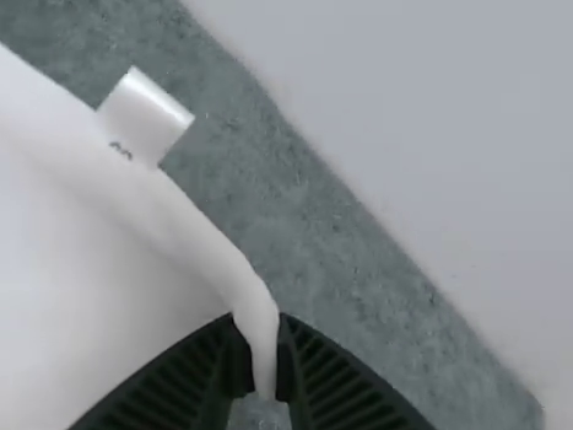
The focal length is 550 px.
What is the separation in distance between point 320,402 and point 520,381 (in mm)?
470

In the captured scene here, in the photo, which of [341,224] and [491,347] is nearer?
[341,224]

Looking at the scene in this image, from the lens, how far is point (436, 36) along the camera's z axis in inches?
11.65

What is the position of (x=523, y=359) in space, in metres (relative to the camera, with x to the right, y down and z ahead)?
(0.205, 0.125, 0.477)

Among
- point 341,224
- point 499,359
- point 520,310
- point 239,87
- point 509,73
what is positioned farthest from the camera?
point 499,359

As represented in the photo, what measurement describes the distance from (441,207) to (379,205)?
44 millimetres

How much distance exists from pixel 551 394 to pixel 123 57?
0.451 meters

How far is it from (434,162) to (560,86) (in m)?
0.101

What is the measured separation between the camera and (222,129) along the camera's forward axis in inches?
12.41

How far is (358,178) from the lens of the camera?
39.7 centimetres

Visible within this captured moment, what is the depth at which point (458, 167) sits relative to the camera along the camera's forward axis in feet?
1.177

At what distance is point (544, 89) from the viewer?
290 millimetres

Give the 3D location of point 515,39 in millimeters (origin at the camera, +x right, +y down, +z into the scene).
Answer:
(115, -88, 277)

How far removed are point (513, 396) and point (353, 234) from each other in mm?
247

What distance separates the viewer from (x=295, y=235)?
1.110 feet

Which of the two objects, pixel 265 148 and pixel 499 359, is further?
pixel 499 359

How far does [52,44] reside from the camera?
253 mm

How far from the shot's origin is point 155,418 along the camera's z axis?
0.294ft

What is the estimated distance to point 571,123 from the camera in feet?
0.977

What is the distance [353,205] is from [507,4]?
0.167 m

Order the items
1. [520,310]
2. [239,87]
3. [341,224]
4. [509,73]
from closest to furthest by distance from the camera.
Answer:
[509,73] < [239,87] < [341,224] < [520,310]

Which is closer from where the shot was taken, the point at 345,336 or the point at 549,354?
the point at 345,336

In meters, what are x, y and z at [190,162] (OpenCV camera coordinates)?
(-0.051, -0.028, 0.293)
